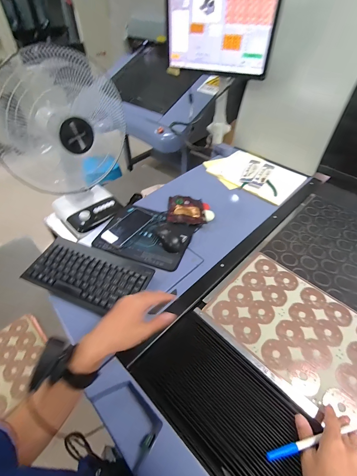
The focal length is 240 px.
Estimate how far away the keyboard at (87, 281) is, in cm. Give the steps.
Opposite edges: (21, 277), (154, 270)
Physical span across the line of sight ≈ 32.3 cm
Apparent span = √((154 − 21)² + (277 − 270)²) = 133 px
Distance = focal length × physical span / apparent span = 240 × 32.3 / 133 = 58.3 cm
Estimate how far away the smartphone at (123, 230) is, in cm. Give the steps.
Opposite edges: (107, 243), (145, 210)
Physical span across the line of sight ≈ 14.9 cm
Apparent span = √((145 − 107)² + (243 − 210)²) = 50 px
Distance = focal length × physical span / apparent span = 240 × 14.9 / 50 = 71.5 cm
